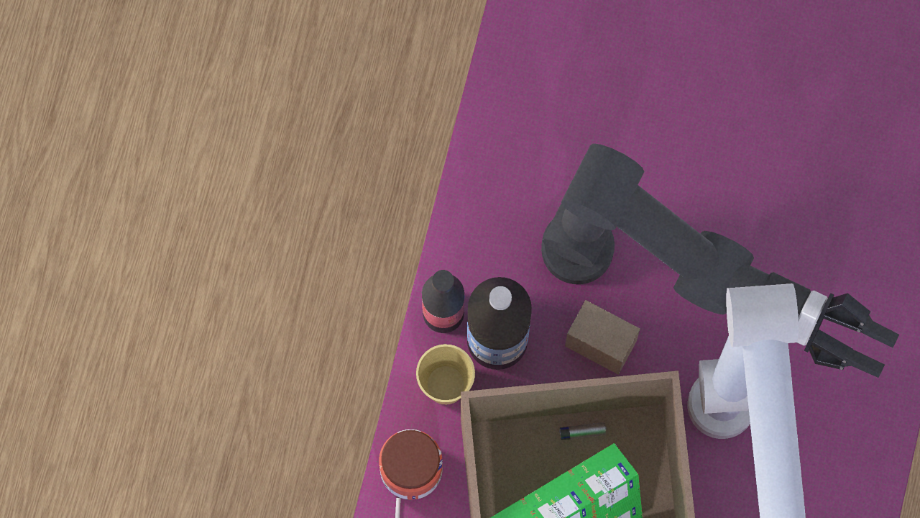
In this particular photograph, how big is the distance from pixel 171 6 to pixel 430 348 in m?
1.231

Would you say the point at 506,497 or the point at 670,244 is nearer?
the point at 670,244

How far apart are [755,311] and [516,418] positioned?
74.2 cm

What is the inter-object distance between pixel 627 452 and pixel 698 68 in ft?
1.900

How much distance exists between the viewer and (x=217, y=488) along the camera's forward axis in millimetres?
5588

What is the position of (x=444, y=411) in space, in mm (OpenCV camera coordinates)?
(-22, 219, 4836)

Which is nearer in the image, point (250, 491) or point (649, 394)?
point (649, 394)

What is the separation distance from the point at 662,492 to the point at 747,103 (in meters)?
0.588

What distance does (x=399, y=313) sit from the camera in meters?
5.650

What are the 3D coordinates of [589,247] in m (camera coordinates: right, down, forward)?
(0.181, -0.016, 4.698)

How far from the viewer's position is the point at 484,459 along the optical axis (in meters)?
4.819

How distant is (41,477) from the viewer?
18.342 feet

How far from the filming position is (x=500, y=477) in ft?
15.793

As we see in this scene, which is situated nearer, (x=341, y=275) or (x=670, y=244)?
(x=670, y=244)

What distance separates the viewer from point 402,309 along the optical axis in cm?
565.1

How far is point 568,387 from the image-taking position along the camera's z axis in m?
4.621

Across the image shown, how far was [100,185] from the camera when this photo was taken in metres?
5.695
